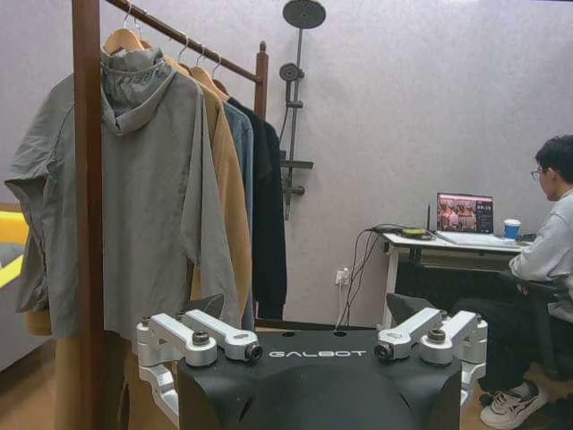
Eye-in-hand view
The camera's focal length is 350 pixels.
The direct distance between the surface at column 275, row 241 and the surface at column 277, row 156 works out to 10.4 inches.
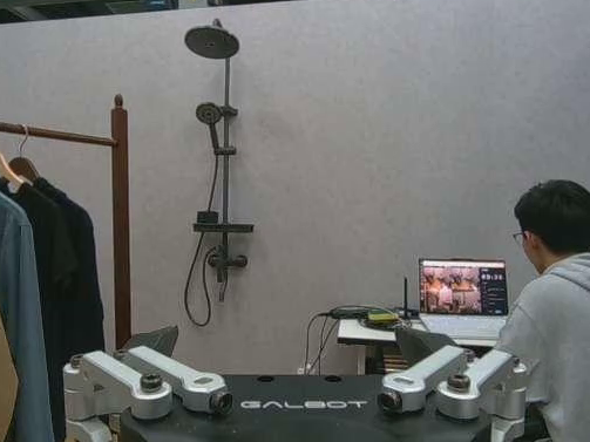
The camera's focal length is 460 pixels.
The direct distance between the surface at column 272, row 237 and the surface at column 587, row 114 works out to 57.7 inches.
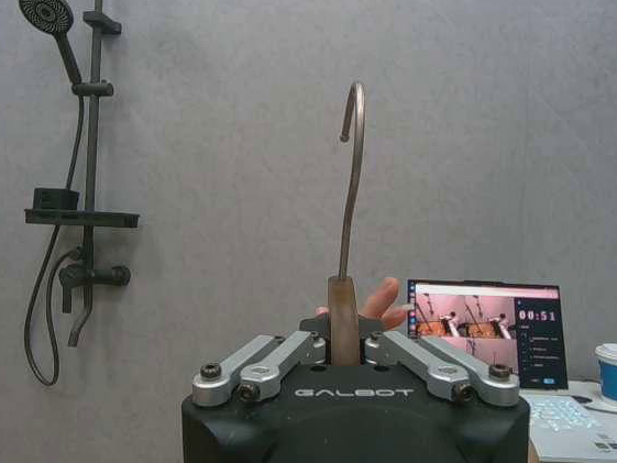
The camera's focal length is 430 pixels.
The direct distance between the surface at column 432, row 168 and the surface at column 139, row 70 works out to 35.0 inches.
